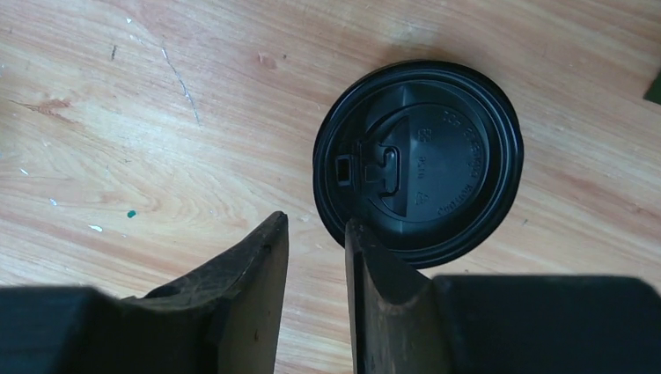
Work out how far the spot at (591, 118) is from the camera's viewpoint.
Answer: 17.9 cm
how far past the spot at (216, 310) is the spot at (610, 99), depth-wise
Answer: 11.3 cm
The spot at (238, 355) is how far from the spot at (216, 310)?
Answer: 1.9 cm
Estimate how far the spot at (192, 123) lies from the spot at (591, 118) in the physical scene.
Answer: 19.4 cm
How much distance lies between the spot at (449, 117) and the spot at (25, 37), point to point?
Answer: 19.6 cm
